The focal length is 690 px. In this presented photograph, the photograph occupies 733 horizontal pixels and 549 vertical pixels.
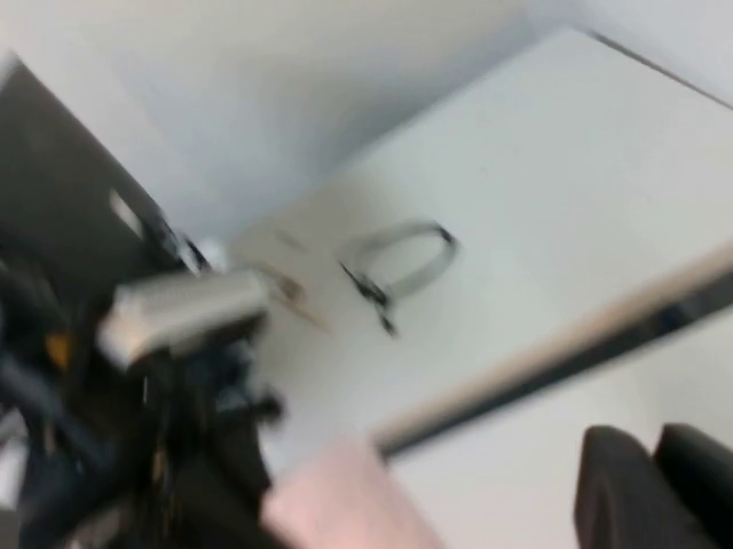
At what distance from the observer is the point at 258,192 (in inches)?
48.65

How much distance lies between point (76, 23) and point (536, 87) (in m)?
0.67

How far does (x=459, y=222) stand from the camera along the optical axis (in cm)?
89.7

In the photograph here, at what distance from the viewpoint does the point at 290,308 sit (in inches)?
37.26

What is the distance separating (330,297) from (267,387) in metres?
0.15

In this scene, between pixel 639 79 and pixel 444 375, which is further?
pixel 639 79

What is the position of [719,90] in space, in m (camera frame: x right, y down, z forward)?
(0.416, -0.233, 0.820)

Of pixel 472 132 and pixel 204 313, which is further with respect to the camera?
pixel 472 132

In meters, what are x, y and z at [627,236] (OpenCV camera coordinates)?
(0.276, -0.056, 0.735)

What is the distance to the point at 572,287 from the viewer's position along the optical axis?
2.366 feet

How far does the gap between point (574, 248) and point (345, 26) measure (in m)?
0.56

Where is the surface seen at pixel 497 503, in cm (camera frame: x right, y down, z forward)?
(11.0, 17.8, 57.9)

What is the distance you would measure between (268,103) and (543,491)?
800 millimetres

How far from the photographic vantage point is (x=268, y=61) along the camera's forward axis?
3.600 feet

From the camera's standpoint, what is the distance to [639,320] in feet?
2.24

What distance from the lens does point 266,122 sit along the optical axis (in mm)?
1162

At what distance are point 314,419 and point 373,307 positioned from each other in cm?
16.7

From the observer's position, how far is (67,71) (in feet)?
3.40

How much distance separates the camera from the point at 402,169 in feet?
3.49

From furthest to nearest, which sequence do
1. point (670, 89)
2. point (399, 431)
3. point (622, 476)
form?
point (670, 89), point (399, 431), point (622, 476)

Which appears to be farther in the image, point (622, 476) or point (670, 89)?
point (670, 89)

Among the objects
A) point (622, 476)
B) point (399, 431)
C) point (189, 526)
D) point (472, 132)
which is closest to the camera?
point (622, 476)

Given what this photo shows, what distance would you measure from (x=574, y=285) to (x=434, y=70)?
0.59 m
